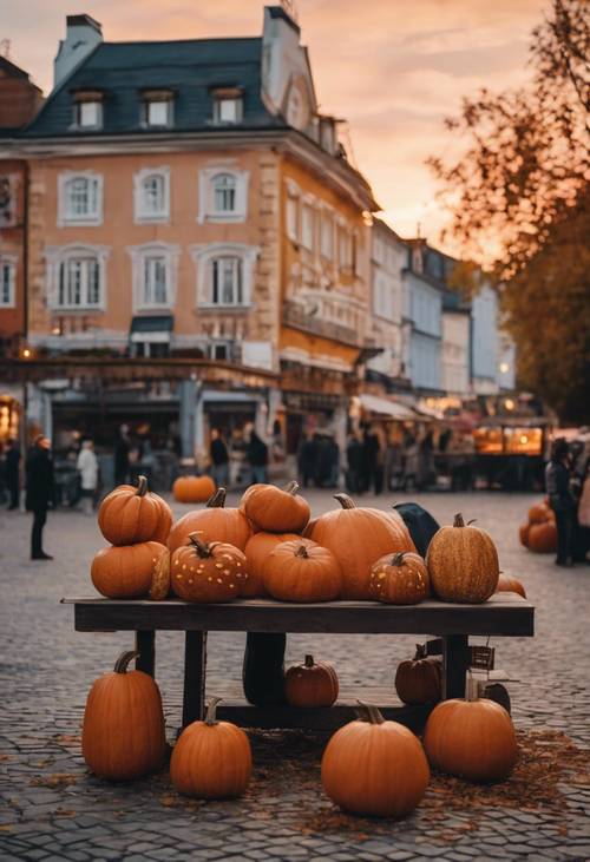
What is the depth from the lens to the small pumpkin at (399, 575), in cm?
712.1
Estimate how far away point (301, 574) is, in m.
7.160
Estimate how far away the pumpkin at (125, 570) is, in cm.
728.1
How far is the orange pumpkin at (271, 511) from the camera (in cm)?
764.8
